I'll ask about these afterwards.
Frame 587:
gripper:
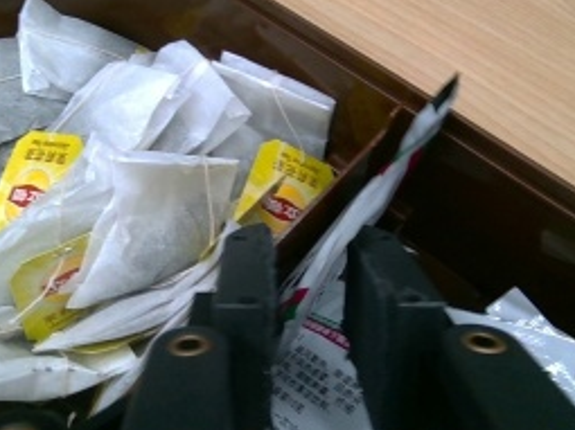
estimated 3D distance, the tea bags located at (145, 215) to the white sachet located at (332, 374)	62 mm.
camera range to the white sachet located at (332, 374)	118 mm.
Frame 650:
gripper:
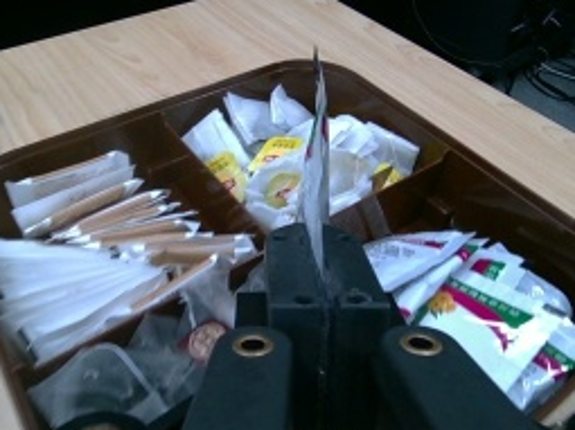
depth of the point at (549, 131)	412 mm.
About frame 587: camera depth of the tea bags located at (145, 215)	125 mm.
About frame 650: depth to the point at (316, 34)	504 mm.
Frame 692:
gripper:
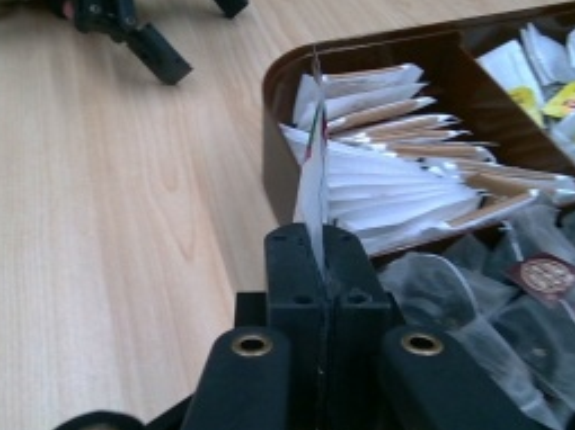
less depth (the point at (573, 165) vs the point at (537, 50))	The point at (573, 165).
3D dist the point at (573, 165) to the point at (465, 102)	78 mm.
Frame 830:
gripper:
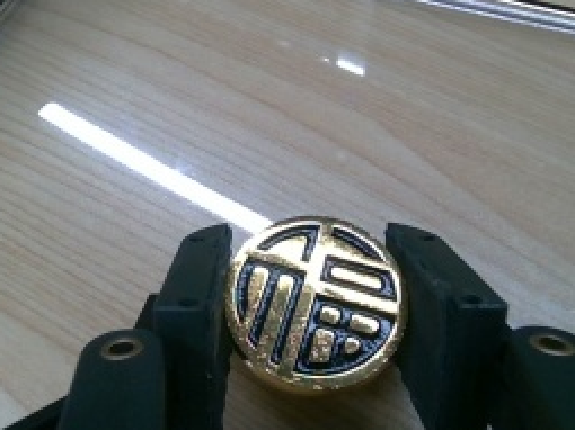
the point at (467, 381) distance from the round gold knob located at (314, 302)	26 mm.
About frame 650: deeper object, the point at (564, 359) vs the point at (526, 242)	The point at (526, 242).
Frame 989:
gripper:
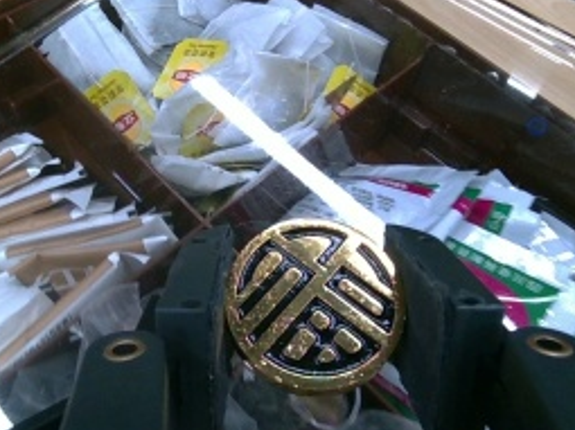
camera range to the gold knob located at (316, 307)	89 mm.
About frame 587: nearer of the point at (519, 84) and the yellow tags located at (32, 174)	The yellow tags located at (32, 174).
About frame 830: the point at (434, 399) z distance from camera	73 mm.
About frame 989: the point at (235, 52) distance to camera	195 mm.
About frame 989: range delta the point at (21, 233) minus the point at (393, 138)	-87 mm.
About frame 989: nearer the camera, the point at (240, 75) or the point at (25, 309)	The point at (25, 309).
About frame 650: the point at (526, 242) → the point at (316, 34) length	322 mm.
